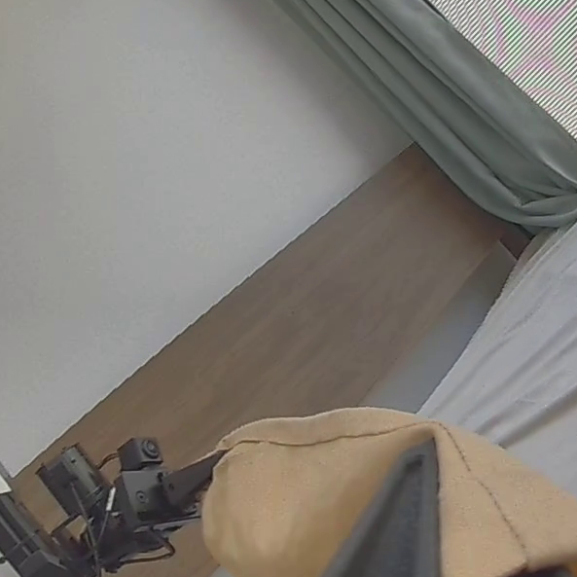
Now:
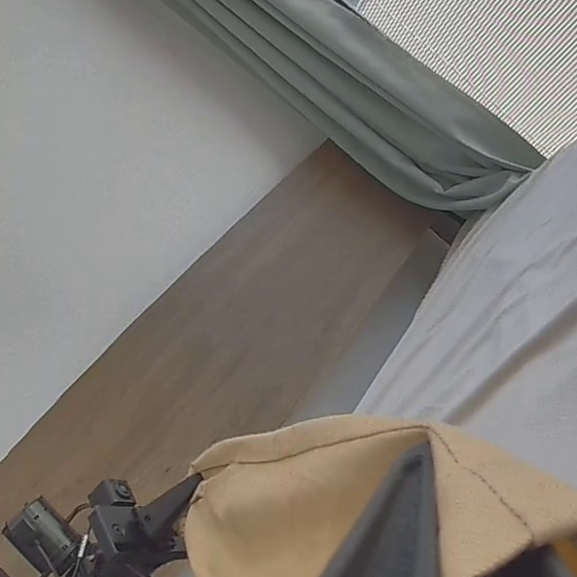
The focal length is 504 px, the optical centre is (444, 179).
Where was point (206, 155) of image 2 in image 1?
[300, 145]
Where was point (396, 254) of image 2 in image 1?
[468, 260]
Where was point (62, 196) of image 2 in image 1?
[161, 168]
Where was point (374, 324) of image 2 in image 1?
[444, 322]
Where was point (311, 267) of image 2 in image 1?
[392, 262]
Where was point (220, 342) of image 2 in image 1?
[305, 323]
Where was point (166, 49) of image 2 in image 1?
[266, 38]
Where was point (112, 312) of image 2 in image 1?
[203, 284]
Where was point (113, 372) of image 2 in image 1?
[202, 341]
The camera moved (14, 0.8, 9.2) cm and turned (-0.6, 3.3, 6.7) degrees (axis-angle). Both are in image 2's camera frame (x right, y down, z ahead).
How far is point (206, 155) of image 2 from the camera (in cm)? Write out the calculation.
In image 1: (300, 145)
Lens distortion: too large to triangulate
Estimated depth ≈ 127.8 cm
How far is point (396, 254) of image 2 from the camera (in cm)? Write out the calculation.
In image 1: (468, 260)
Lens distortion: small
Without the rotation = (468, 260) rotated by (0.6, -3.3, -6.7) degrees = (448, 253)
Shift in x = 448 − 396 = 52 px
Pixels from centre = 448 − 444 = 4 px
Depth = (focal length × move right − pixels from centre × move ahead) ÷ shift = (504 × 14 − 4 × 9.2) ÷ 52 = (7056 − 36.8) ÷ 52 = 7019.2 ÷ 52 = 135.0 cm
